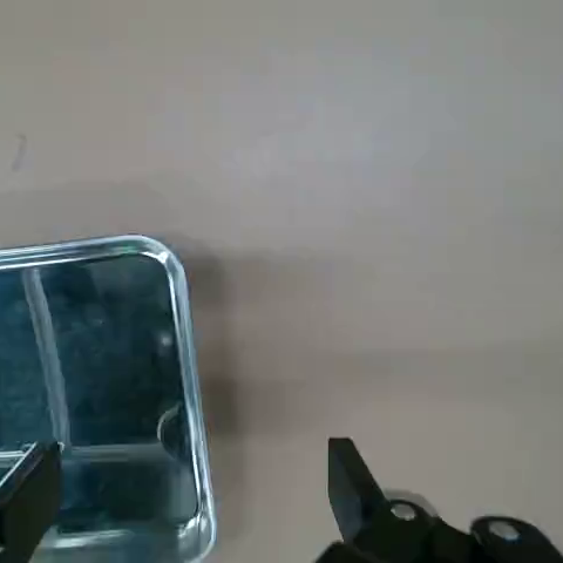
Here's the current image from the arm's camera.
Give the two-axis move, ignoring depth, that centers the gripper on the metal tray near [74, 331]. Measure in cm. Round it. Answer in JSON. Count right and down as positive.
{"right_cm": -8, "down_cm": -1}
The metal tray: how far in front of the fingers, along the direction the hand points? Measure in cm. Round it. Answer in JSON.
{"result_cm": 11}
